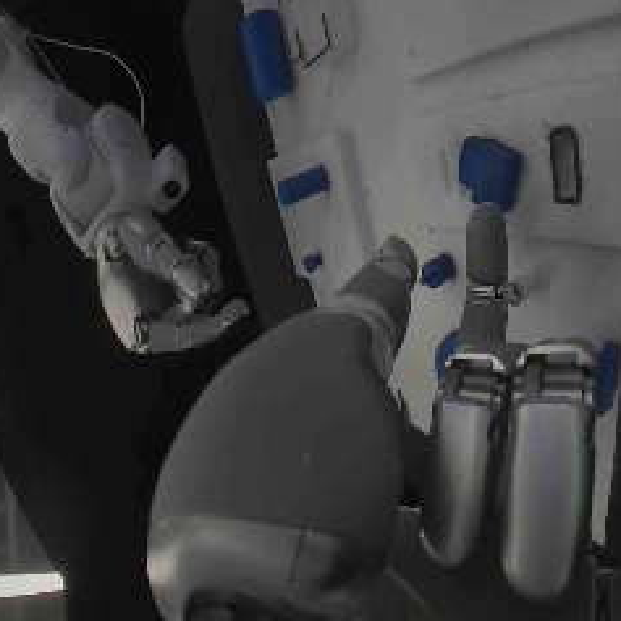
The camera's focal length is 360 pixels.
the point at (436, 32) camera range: 135 mm
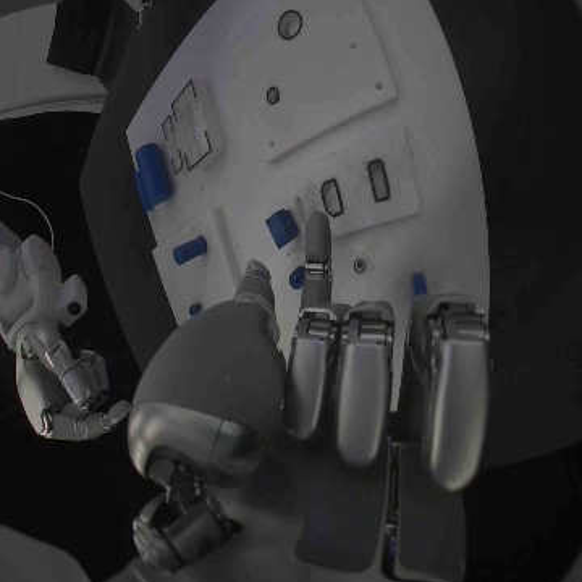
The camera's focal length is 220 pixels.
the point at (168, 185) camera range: 233 mm
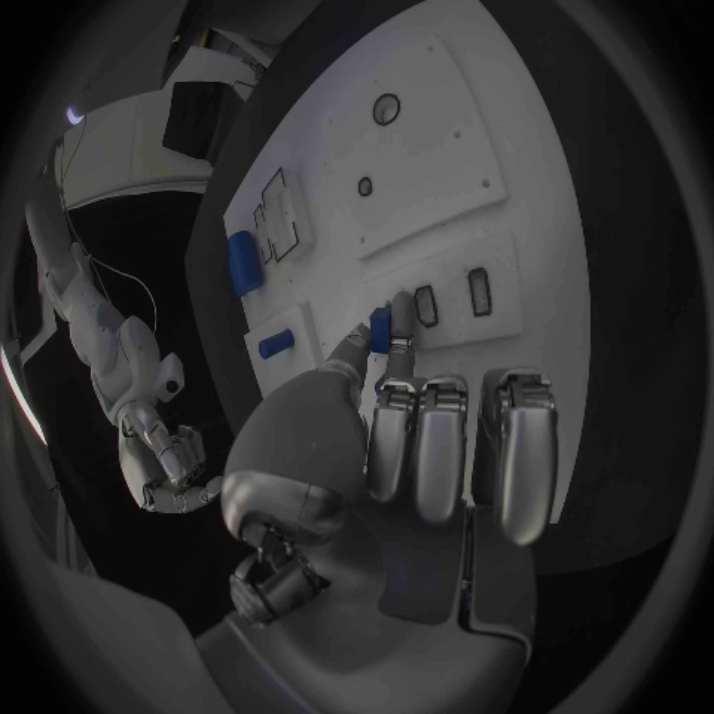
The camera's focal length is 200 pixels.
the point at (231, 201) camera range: 237 mm
